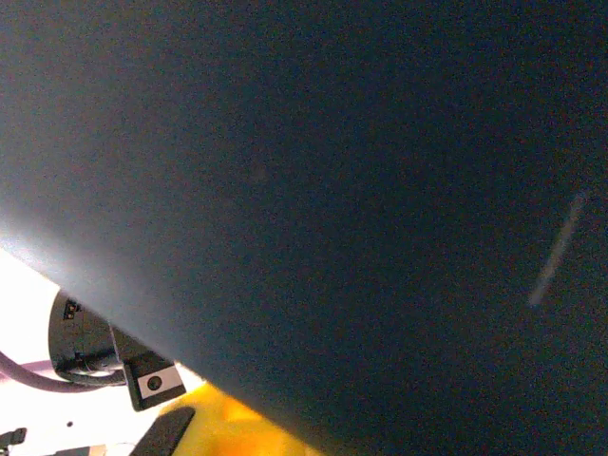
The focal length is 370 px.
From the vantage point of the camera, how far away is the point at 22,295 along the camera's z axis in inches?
23.60

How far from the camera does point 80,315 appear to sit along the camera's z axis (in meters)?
0.214

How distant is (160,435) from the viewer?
5.6 cm

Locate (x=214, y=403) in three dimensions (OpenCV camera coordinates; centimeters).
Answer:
(-1.6, 3.1, 6.4)

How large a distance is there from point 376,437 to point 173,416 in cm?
3.3

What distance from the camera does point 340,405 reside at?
0.053 metres

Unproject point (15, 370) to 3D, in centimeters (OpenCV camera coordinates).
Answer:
(-22.5, 11.2, 28.3)

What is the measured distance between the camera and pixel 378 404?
0.052 m

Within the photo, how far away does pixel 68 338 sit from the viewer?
0.692 ft

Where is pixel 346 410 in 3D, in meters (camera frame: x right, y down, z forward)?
(0.006, 0.027, 0.053)

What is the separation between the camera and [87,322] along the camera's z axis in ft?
0.703

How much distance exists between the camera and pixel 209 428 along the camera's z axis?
0.191 ft

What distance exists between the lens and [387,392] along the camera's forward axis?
0.051m
